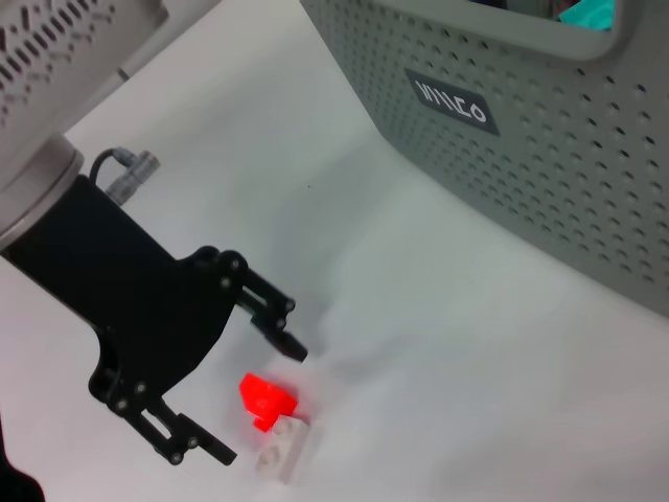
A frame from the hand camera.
Q1. If I'm looking through this camera, how far away is the block at x=270, y=402, in meters?
A1. 0.340 meters

Q2. Is distance camera to point x=73, y=482 smaller than 0.2 meters?
A2. no

Q3. From this vantage point, how far off is point x=442, y=267, in meters?
A3. 0.355 meters

